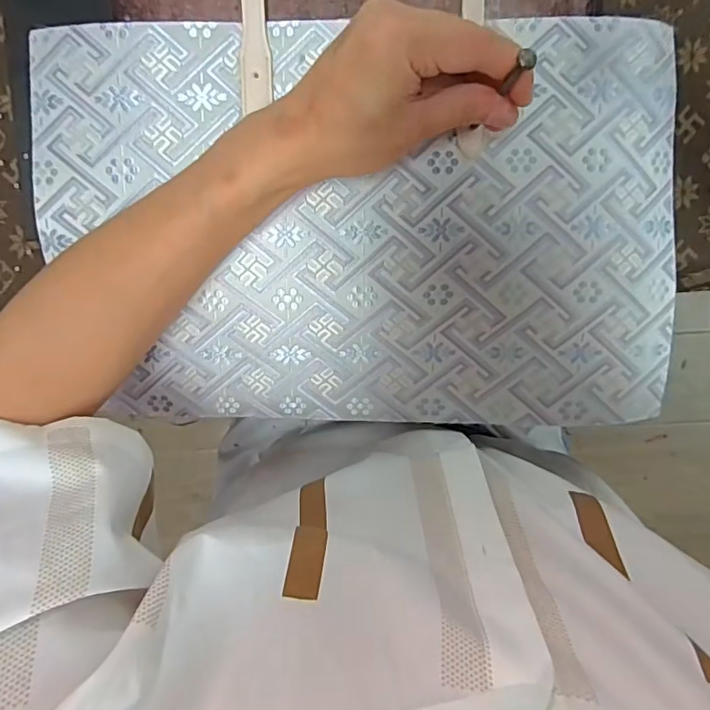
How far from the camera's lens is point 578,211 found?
344 mm

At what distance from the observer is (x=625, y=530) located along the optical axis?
0.333 m

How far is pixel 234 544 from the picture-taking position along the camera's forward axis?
0.878 ft

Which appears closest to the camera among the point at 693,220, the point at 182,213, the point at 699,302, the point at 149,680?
the point at 149,680

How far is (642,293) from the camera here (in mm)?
363

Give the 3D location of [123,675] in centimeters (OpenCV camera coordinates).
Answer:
(-8.9, 12.2, 20.7)

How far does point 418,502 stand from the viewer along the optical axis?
0.337 metres

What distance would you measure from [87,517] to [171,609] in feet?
0.199

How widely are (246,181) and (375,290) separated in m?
0.115

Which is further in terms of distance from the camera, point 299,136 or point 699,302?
point 699,302

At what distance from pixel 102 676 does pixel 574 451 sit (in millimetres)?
1196

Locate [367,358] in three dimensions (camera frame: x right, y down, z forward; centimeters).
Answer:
(0.9, 0.2, 37.9)

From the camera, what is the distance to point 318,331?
1.206 ft

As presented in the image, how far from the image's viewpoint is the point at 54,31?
30.9 centimetres

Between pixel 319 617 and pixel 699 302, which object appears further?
pixel 699 302

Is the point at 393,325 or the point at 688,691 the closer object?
the point at 688,691

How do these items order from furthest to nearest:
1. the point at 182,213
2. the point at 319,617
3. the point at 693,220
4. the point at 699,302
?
1. the point at 699,302
2. the point at 693,220
3. the point at 182,213
4. the point at 319,617

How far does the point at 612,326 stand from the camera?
366mm

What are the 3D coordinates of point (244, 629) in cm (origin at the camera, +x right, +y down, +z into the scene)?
(-5.0, 12.3, 24.4)

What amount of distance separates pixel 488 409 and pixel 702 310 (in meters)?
1.010

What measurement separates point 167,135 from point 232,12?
0.085 meters

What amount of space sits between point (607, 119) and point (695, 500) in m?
1.182

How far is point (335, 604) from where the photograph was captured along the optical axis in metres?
0.257
